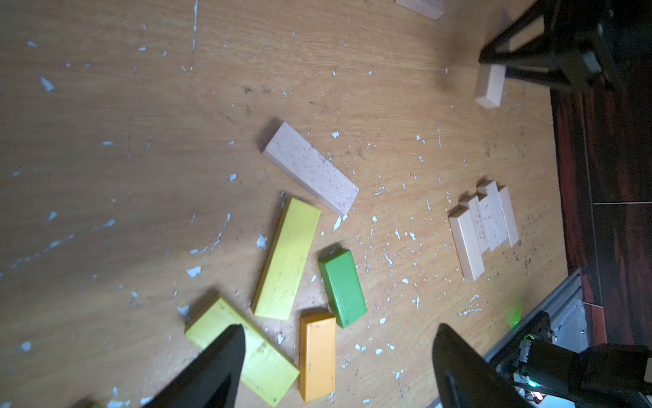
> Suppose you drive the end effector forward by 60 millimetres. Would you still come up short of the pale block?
Yes
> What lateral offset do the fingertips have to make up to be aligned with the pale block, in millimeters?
It's 19 millimetres left.
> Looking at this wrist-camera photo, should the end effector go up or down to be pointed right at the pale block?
That's a move up.
